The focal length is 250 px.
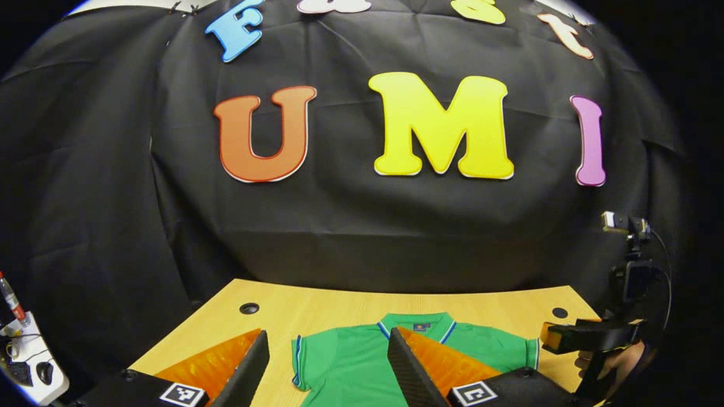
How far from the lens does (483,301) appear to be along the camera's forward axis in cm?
54.2

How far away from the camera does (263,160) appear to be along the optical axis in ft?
2.04

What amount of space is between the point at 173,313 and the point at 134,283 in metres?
0.20

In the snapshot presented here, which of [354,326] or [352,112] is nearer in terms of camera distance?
[354,326]

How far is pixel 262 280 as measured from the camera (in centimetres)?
67.4

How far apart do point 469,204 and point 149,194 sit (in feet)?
2.99

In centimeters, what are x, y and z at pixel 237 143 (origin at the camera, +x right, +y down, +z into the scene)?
(-34.1, -20.3, 62.6)

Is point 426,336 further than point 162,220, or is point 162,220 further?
point 162,220

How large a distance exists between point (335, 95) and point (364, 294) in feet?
1.93

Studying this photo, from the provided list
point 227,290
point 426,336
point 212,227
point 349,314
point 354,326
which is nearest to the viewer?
point 426,336

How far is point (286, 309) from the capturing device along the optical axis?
52.3cm

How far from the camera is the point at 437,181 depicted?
57.0cm

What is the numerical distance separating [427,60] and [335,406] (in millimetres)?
833

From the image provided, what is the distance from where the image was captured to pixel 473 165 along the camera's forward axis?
1.801 ft

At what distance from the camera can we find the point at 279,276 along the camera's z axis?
26.16 inches

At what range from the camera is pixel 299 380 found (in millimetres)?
294

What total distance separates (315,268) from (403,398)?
0.45 m

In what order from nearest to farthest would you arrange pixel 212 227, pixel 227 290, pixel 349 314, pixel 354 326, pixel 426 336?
pixel 426 336 < pixel 354 326 < pixel 349 314 < pixel 227 290 < pixel 212 227

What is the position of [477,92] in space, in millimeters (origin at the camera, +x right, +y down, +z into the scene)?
(293, -321, 523)

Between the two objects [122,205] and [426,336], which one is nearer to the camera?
[426,336]

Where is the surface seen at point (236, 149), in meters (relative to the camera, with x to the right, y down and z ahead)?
(-0.346, -0.183, 0.628)

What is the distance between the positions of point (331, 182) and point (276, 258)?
291 mm

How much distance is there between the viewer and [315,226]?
2.049ft
